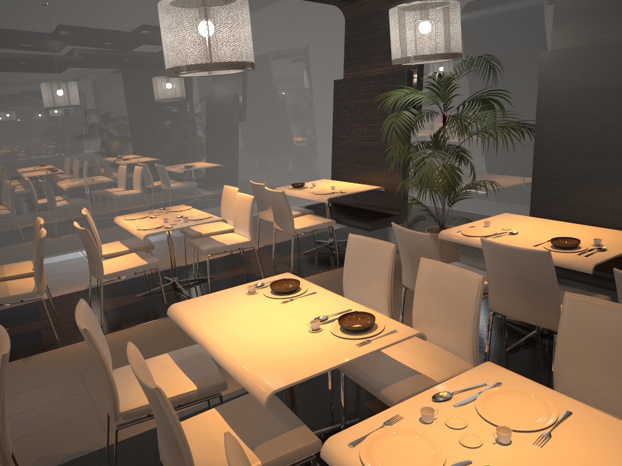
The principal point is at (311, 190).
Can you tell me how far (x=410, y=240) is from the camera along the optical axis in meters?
3.48

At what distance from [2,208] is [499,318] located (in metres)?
5.78

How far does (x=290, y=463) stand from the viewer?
1988 mm

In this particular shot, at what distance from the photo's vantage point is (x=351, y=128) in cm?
671

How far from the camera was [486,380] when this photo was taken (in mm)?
1870

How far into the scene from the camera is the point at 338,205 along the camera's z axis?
6781mm

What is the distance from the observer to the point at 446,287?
2662mm

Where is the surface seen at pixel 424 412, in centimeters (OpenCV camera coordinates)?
(36, 70, 168)

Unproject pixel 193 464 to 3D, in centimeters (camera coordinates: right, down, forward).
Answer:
(-40, 93, 182)

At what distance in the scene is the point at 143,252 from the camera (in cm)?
503

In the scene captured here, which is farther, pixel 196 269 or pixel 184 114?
pixel 184 114

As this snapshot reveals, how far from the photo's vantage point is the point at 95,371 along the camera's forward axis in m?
3.77

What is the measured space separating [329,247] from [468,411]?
4670 millimetres

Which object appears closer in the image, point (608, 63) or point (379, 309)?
point (379, 309)

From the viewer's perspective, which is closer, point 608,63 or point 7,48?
point 608,63

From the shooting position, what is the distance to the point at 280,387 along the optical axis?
6.38ft

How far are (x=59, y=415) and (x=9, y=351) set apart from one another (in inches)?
53.0

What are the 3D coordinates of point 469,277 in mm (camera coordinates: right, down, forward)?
(751, 411, 2540)

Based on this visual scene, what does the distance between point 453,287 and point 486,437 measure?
3.60 ft

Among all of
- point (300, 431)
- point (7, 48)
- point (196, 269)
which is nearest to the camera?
point (300, 431)

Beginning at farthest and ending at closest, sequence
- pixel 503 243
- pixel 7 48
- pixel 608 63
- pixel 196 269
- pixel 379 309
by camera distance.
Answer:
pixel 7 48, pixel 196 269, pixel 608 63, pixel 503 243, pixel 379 309

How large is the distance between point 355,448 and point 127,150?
6375mm

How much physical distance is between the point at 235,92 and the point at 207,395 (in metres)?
6.02
